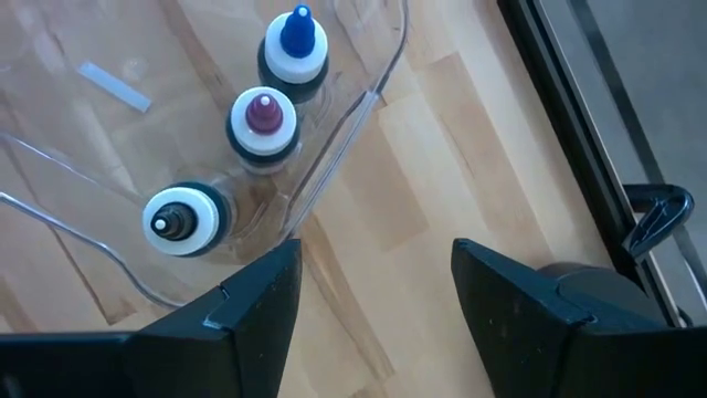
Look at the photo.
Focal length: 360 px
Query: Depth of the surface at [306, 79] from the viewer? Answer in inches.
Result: 6.4 in, roughly.
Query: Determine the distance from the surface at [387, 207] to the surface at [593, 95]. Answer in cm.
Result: I get 154.7 cm.
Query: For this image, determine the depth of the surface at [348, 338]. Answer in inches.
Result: Its depth is about 10.2 in.
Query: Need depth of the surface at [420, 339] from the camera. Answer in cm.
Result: Its depth is about 27.2 cm.
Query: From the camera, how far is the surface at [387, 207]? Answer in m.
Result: 0.267 m from the camera.
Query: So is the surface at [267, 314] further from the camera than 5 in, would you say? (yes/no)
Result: No
